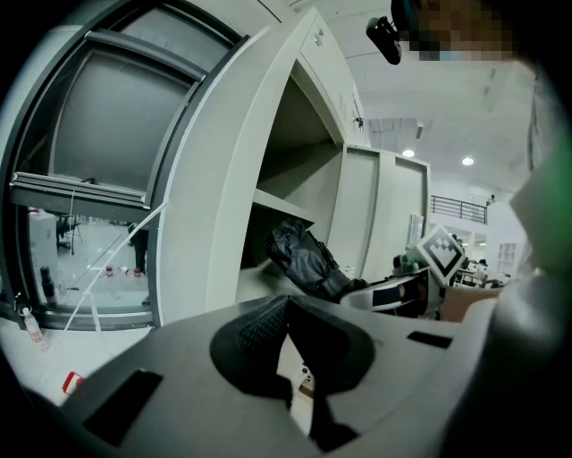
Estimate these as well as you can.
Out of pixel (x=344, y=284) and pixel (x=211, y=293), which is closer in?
pixel (x=211, y=293)
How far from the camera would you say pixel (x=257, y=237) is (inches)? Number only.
19.2
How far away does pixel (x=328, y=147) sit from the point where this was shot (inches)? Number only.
13.9
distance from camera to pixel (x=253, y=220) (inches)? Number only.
20.2
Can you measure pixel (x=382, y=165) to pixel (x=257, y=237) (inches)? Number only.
17.7
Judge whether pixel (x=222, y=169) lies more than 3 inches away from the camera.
Yes.
